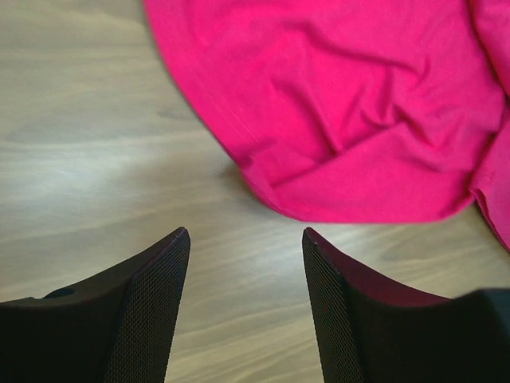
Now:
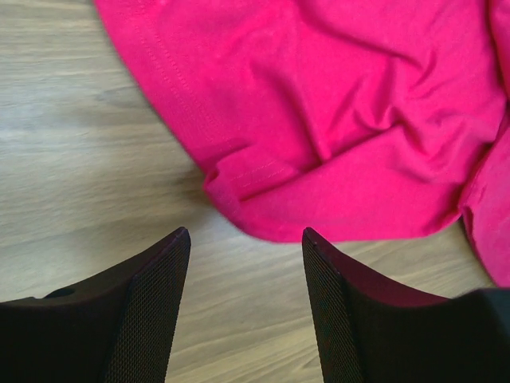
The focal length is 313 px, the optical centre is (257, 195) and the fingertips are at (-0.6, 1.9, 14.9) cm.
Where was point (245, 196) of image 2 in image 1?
[275, 184]
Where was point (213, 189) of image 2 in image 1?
[247, 179]
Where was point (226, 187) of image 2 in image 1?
[258, 176]
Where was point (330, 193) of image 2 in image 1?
[346, 180]
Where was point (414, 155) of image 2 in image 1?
[420, 146]
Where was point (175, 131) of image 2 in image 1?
[216, 134]
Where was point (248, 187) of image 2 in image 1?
[276, 176]
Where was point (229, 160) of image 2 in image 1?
[259, 155]
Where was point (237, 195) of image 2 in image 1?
[268, 182]
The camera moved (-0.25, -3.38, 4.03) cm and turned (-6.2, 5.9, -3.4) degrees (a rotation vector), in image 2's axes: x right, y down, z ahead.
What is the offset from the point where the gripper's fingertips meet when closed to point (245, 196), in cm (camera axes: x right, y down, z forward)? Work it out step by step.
In image 1: (275, 184)
Lens distortion: small
Without the rotation = (275, 184) rotated by (6.2, -5.9, 3.4) degrees = (244, 150)
Parallax in y = 150 - 196 = -46 px
Pixels from centre = 150 - 195 = -45 px
Depth = (focal length * move down - pixels from centre * move ahead) / parallax = (313 * (-3.38) - (-45) * 4.03) / (-46) = (-1057.94 - (-181.35)) / (-46) = -876.59 / (-46) = 19.1 cm
Right of the camera = (x - centre x) * depth / focal length = (245 - 257) * 19.1 / 313 = -0.7 cm
Down from the camera = (y - centre y) * depth / focal length = (196 - 195) * 19.1 / 313 = 0.1 cm
Offset = (right, down, depth) - fingertips = (-0.7, 0.1, 19.1) - (-0.6, 1.9, 14.9) = (-0.1, -1.8, 4.2) cm
Between the fingers? no
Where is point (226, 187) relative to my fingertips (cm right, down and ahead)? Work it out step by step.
In image 1: (258, 176)
Lens distortion: small
Without the rotation = (258, 176) rotated by (6.2, -5.9, 3.4) degrees = (228, 141)
Parallax in y = 141 - 187 = -46 px
Pixels from centre = 141 - 195 = -54 px
Depth = (focal length * move down - pixels from centre * move ahead) / parallax = (313 * (-3.38) - (-54) * 4.03) / (-46) = (-1057.94 - (-217.62)) / (-46) = -840.32 / (-46) = 18.3 cm
Right of the camera = (x - centre x) * depth / focal length = (226 - 257) * 18.3 / 313 = -1.8 cm
Down from the camera = (y - centre y) * depth / focal length = (187 - 195) * 18.3 / 313 = -0.5 cm
Offset = (right, down, depth) - fingertips = (-1.8, -0.5, 18.3) - (-0.6, 1.9, 14.9) = (-1.2, -2.4, 3.4) cm
Between the fingers? no
